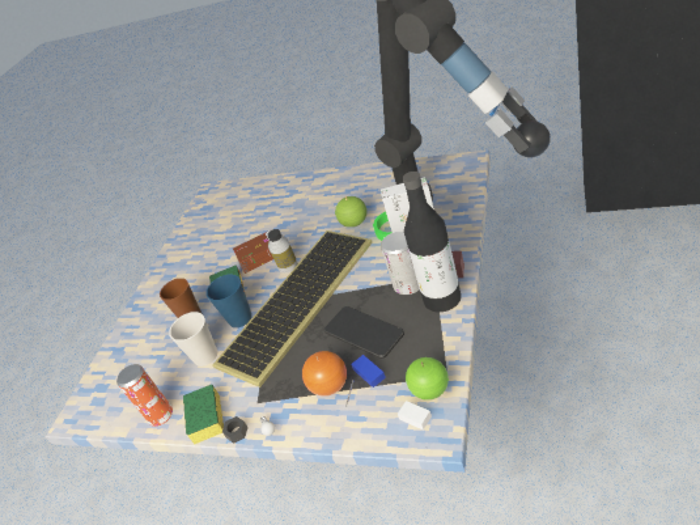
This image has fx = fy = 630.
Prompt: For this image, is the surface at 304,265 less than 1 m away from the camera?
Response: No

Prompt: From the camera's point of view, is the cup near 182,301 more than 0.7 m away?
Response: Yes

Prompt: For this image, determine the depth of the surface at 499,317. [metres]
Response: 2.01 m

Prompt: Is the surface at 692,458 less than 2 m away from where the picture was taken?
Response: Yes

